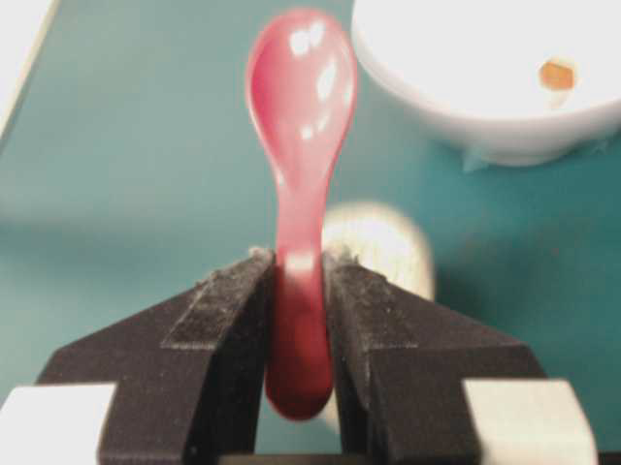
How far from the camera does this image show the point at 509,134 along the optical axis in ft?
0.788

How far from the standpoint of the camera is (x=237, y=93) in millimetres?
391

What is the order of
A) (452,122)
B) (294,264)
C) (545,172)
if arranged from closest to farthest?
(294,264) → (452,122) → (545,172)

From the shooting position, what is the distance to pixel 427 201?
0.302 meters

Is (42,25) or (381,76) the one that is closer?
(381,76)

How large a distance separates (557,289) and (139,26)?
14.26 inches

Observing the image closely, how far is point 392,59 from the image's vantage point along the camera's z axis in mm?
296

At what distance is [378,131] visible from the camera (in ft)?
1.118

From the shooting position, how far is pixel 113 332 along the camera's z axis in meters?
0.097

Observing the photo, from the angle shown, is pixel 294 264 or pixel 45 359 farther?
pixel 45 359

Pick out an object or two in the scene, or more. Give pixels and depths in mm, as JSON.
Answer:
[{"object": "spoon", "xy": [296, 224], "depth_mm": 165}]

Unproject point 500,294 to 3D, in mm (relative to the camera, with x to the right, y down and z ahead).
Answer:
(80, 22, 261)

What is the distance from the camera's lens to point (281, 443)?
246 millimetres

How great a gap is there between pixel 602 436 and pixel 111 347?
18.6cm

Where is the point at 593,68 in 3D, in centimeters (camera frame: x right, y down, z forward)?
(13.8, -8.4, 30.3)

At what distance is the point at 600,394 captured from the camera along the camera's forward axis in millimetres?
225

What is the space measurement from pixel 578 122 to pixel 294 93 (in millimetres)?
121
